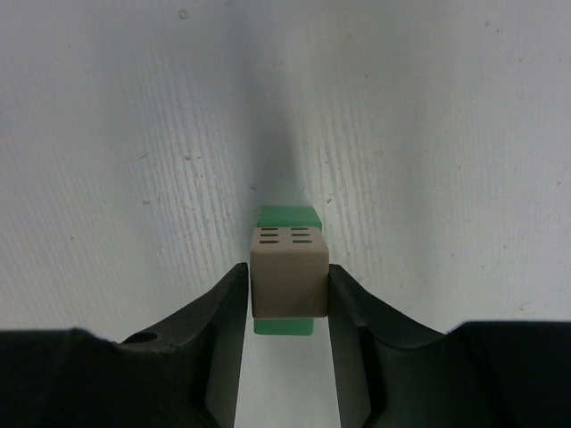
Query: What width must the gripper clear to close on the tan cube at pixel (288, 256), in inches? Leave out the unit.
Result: 1.1
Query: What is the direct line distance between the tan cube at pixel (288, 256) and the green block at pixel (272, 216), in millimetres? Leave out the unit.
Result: 47
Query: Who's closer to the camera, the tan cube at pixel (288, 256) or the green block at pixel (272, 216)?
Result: tan cube
